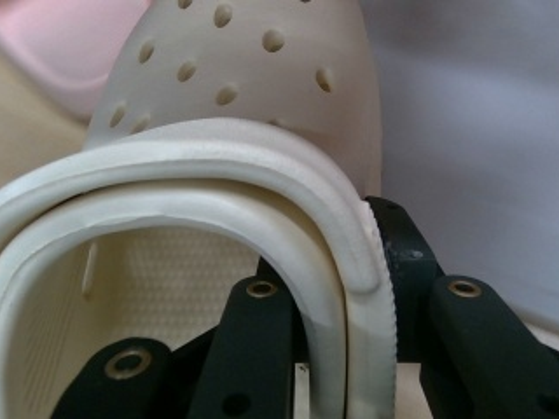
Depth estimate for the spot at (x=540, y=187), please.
5.9in.

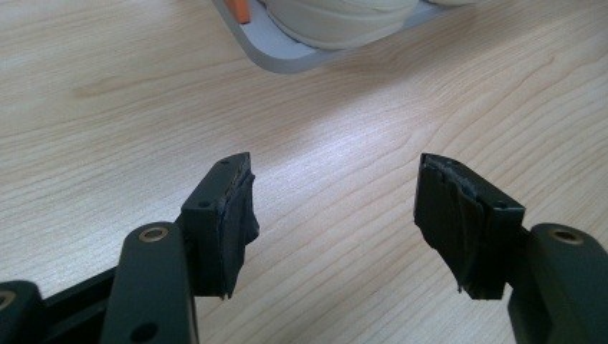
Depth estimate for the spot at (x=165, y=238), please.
2.7in.

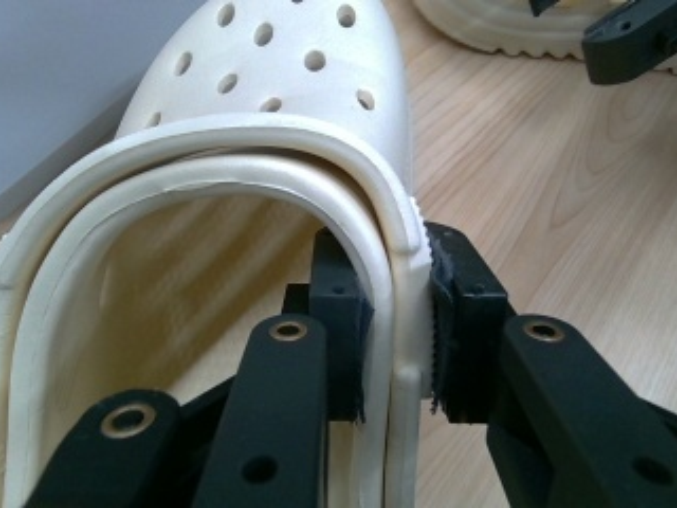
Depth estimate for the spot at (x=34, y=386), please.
3.5in.

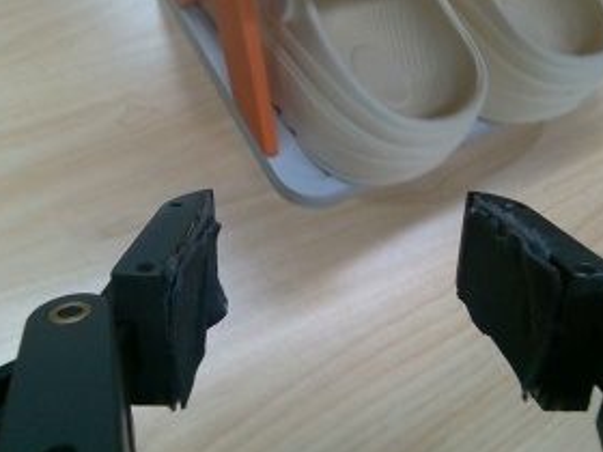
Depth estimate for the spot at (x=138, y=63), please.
10.1in.

